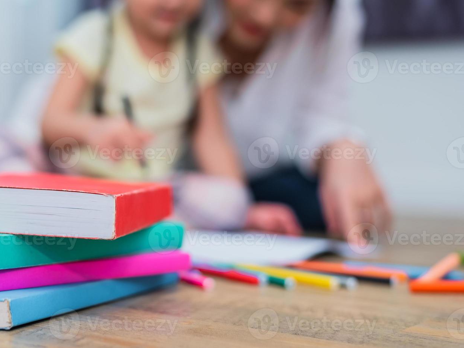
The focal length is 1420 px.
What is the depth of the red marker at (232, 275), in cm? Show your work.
Edges: (194, 266), (262, 281)
Physical span parallel to the image plane ≈ 6.1 cm
Span in pixels = sqrt((262 - 194)^2 + (281 - 266)^2) = 70 px
Distance from the camera = focal length * physical span / span in pixels = 1420 * 6.1 / 70 = 123.7 cm
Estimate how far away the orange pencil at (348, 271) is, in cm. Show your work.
Edges: (292, 263), (408, 278)
Physical span parallel to the image plane ≈ 10.3 cm
Span in pixels = sqrt((408 - 292)^2 + (278 - 263)^2) = 117 px
Distance from the camera = focal length * physical span / span in pixels = 1420 * 10.3 / 117 = 125.0 cm
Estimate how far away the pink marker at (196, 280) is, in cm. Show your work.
Edges: (179, 272), (214, 286)
Physical span parallel to the image plane ≈ 3.1 cm
Span in pixels = sqrt((214 - 179)^2 + (286 - 272)^2) = 38 px
Distance from the camera = focal length * physical span / span in pixels = 1420 * 3.1 / 38 = 115.8 cm
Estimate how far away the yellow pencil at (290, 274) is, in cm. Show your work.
Edges: (237, 265), (338, 285)
Physical span parallel to the image plane ≈ 8.8 cm
Span in pixels = sqrt((338 - 237)^2 + (285 - 265)^2) = 103 px
Distance from the camera = focal length * physical span / span in pixels = 1420 * 8.8 / 103 = 121.3 cm
